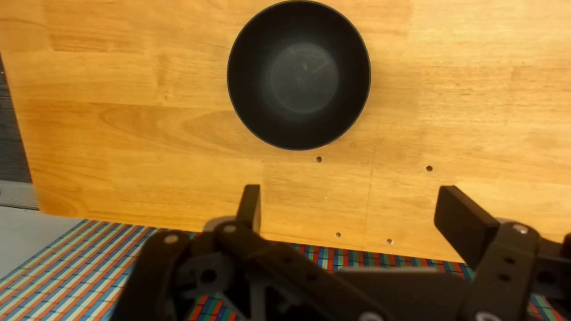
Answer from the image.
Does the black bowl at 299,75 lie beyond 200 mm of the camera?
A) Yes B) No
A
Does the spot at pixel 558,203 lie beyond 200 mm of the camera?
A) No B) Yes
B
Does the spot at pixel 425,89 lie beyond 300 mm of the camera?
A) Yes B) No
A
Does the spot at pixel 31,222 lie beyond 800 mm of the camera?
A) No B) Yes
B
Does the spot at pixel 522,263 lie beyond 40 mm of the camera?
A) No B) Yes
B
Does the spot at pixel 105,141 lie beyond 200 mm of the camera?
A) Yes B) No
A
